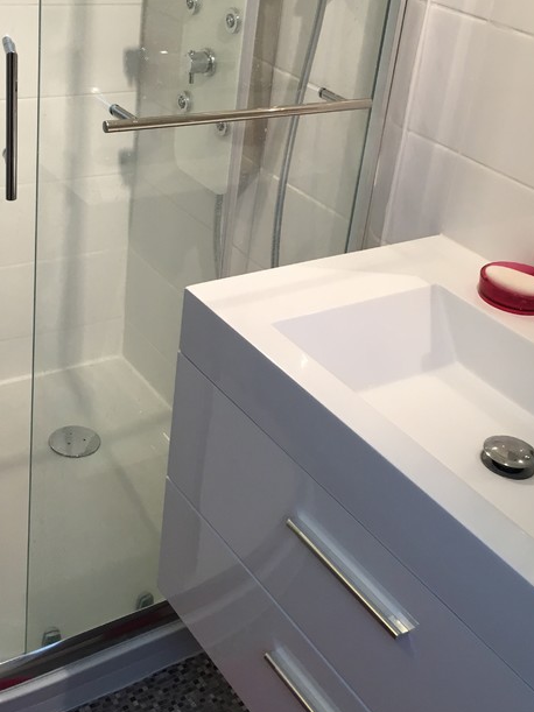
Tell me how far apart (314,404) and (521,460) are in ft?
0.86

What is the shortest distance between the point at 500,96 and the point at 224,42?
42 cm

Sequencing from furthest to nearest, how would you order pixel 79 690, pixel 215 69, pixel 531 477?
pixel 79 690
pixel 215 69
pixel 531 477

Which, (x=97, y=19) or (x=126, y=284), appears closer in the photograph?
(x=97, y=19)

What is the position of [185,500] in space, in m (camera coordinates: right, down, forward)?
(-0.12, 0.21, 1.49)

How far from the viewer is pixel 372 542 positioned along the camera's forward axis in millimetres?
1121

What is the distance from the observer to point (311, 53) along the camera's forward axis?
5.11 ft

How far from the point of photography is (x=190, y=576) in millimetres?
1536

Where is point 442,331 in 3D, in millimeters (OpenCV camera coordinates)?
(251, -36, 1424)

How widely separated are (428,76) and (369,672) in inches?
35.4

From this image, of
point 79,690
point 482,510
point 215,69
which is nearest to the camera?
point 482,510

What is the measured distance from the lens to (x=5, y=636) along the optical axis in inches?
68.4

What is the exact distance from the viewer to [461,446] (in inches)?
49.4

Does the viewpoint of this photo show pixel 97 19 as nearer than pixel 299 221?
Yes

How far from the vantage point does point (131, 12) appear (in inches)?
54.7

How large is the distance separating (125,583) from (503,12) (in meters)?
1.15

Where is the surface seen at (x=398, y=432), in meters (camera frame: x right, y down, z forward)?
(0.14, 0.08, 1.11)

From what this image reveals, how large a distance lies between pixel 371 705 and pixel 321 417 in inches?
13.4

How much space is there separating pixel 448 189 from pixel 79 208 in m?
0.58

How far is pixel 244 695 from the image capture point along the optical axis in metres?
1.46

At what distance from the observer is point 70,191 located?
1422 mm

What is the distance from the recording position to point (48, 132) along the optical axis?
1.34m

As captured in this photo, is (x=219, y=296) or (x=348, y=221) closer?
(x=219, y=296)
